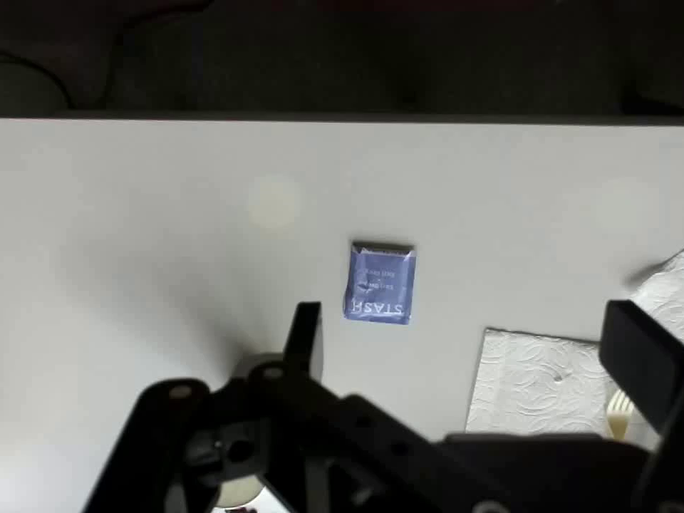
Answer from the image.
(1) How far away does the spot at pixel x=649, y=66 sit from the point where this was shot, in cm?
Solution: 108.7cm
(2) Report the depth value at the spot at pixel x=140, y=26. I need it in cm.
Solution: 119.6cm
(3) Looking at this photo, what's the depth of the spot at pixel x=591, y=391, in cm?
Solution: 50.5cm
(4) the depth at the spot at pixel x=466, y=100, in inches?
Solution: 45.2in
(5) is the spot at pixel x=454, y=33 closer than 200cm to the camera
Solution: Yep
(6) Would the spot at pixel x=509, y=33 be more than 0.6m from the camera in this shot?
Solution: Yep
